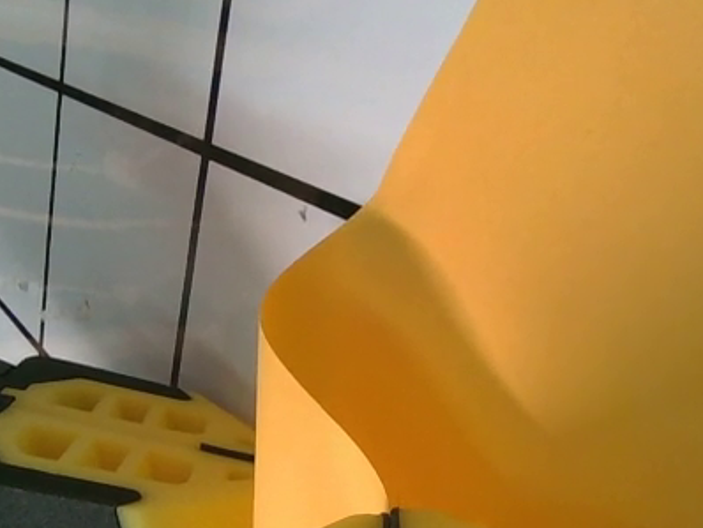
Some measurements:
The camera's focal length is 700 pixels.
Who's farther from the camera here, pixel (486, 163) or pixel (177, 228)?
pixel (177, 228)

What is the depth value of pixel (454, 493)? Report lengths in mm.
116 mm

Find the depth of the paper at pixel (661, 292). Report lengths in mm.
93 mm

